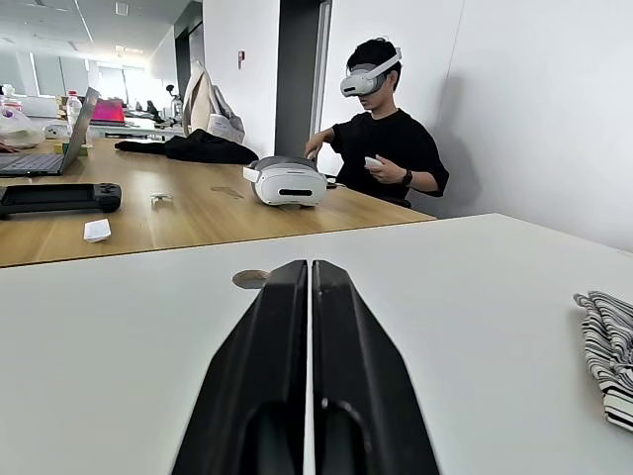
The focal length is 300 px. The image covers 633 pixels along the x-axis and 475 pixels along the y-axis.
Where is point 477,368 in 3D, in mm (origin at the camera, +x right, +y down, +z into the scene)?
(134, 96, 254)

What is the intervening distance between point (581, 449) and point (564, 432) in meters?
0.013

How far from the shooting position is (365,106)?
122.9 cm

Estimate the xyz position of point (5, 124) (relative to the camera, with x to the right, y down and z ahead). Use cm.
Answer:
(-102.4, -42.7, 95.5)

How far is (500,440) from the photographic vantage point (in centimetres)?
19.4

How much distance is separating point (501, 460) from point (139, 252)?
0.416m

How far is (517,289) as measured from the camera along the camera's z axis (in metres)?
0.403

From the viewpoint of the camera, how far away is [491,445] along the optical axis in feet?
0.624

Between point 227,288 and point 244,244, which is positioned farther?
point 244,244

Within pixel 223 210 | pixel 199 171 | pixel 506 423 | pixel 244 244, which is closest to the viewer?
pixel 506 423

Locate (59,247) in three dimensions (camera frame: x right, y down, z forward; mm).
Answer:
(-318, -8, 368)

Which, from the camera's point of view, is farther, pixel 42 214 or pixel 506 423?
pixel 42 214

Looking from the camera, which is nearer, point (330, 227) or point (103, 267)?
point (103, 267)

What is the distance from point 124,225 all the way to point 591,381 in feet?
1.924

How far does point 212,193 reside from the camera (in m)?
0.681

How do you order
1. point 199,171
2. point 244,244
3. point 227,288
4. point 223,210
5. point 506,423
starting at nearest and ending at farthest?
point 506,423 < point 227,288 < point 244,244 < point 223,210 < point 199,171

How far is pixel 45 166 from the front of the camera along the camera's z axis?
2.345 ft

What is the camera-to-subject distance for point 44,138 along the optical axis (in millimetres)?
1052

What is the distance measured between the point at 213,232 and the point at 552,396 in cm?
45.0

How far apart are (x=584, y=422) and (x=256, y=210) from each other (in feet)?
1.800

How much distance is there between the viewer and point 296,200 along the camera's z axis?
0.655 metres

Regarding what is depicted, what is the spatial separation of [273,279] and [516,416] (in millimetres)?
230

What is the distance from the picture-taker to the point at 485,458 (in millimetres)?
182
